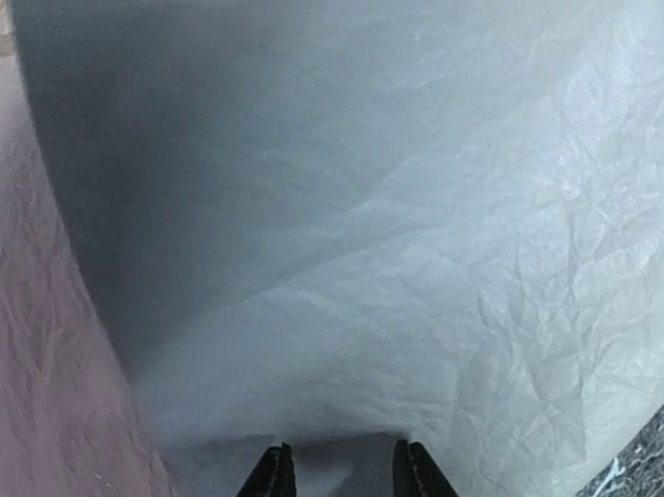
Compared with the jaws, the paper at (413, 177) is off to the right.
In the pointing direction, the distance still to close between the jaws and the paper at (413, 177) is 30 mm.
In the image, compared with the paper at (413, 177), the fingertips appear lower.
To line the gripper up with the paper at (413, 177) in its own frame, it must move 58 mm up.
